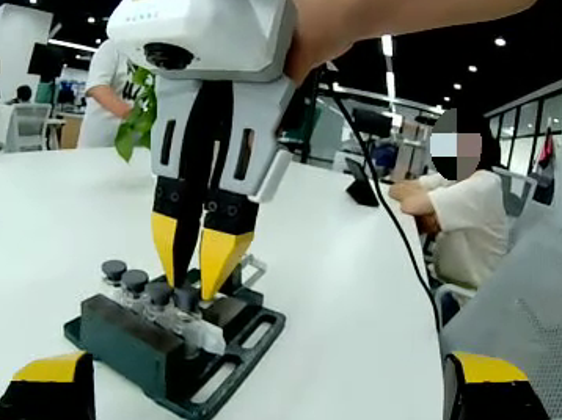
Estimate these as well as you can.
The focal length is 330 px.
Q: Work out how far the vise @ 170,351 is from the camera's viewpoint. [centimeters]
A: 17.0
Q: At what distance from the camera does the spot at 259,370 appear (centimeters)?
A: 23.1
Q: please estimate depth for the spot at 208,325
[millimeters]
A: 200
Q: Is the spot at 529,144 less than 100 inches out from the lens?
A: No.
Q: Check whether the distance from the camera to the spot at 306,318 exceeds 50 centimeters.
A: No.
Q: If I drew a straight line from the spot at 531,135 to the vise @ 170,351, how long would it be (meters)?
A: 5.429
